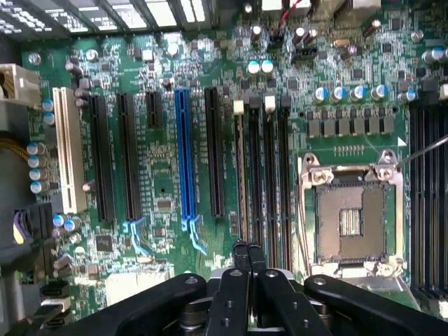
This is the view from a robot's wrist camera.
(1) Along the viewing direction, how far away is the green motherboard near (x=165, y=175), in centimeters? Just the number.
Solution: 20.1
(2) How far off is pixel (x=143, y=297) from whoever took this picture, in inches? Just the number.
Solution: 3.5
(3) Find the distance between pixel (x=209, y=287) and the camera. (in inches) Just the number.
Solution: 4.2
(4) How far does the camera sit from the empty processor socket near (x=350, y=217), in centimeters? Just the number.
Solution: 19.8
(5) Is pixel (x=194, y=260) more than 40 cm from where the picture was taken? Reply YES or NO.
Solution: NO
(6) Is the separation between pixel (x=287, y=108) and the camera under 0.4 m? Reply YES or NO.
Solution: YES
